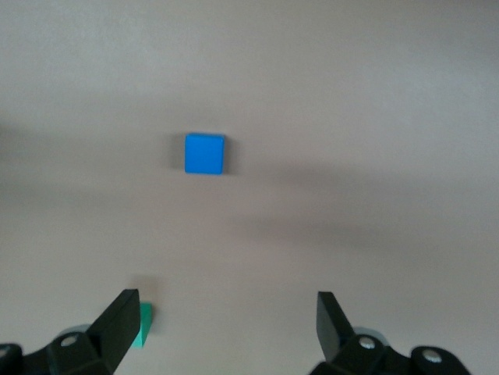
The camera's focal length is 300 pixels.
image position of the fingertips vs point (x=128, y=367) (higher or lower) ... higher
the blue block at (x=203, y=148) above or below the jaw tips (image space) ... above
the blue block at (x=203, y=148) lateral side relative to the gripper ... left
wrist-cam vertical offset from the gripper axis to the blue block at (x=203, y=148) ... up by 0.085 metres
